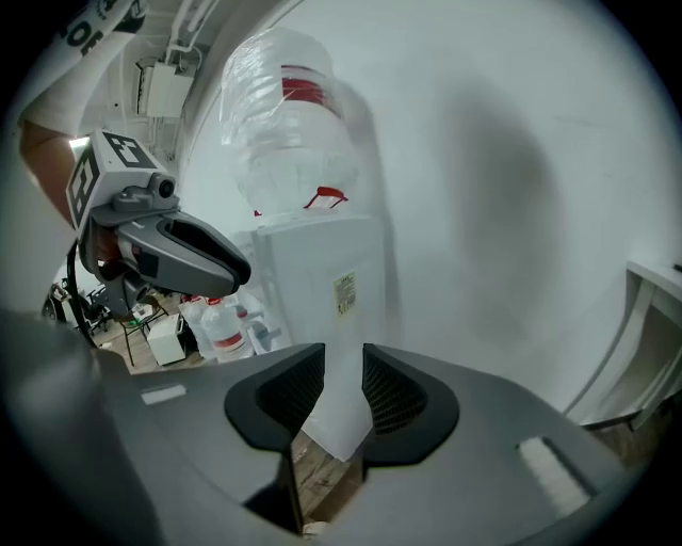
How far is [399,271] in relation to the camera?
40.0 cm

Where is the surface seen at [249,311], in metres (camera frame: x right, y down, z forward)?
(-0.209, 0.102, 0.336)

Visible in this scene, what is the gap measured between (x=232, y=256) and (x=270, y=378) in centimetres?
11.3

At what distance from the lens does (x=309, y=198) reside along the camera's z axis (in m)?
0.273

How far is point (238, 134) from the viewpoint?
0.231 meters

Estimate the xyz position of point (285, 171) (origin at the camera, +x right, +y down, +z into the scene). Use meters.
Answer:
(-0.093, -0.162, 0.239)

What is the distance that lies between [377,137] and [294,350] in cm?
45.4

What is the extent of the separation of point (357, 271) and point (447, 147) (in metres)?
0.326

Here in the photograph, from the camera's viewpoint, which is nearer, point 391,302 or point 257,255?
point 257,255

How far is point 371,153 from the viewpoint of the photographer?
0.347m

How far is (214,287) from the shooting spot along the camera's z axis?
0.096 meters

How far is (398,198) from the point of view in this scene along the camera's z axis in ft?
1.150

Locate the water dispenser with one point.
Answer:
(320,287)

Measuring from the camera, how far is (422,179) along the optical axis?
0.306 metres

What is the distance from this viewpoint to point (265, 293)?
0.633ft

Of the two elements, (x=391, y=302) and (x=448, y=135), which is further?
(x=391, y=302)

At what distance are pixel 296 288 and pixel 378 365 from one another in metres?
0.149

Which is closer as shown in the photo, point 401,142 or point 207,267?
point 207,267
